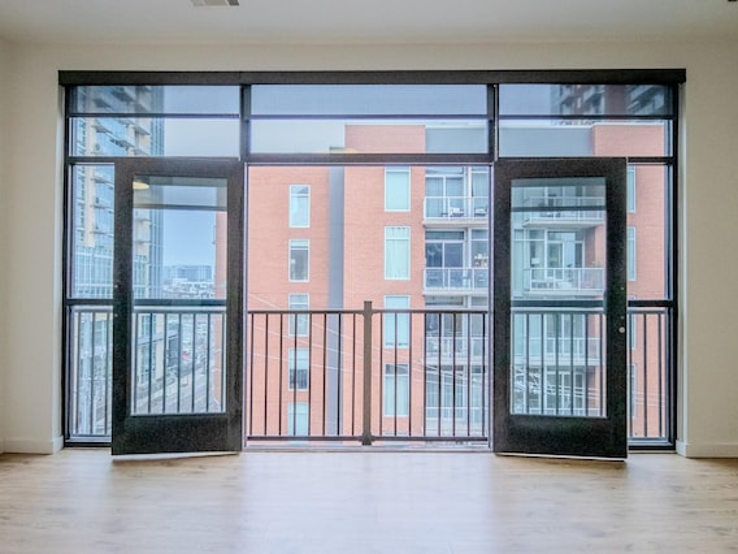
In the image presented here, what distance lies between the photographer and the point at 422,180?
5482mm

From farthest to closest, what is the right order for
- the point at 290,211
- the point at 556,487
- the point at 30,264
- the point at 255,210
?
the point at 290,211
the point at 255,210
the point at 30,264
the point at 556,487

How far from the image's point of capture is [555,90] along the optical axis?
3.89 m

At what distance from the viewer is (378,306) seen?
14.9 feet

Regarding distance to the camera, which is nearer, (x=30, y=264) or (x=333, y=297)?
(x=30, y=264)

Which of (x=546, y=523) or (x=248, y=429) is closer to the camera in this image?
(x=546, y=523)

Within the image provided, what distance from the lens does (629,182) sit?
157 inches

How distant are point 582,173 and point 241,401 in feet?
9.09

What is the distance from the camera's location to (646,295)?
3.96 m

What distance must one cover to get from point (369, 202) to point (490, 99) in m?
2.02

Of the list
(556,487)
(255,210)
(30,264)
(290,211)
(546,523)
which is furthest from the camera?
(290,211)

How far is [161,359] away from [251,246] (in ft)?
3.84

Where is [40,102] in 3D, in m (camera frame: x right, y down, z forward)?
(-2.26, -1.20, 3.85)

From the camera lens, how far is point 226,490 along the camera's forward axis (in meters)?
3.11

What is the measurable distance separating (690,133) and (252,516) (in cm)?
366

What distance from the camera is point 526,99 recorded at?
3895 mm

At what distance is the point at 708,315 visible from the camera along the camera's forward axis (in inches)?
150

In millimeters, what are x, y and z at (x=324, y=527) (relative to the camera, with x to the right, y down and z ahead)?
(-211, 1174, 2637)

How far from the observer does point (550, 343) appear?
12.7ft

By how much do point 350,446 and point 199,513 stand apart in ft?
4.31

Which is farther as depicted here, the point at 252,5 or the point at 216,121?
the point at 216,121

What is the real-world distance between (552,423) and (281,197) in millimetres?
3220

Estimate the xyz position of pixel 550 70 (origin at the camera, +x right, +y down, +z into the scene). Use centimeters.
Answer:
(123, -140, 384)
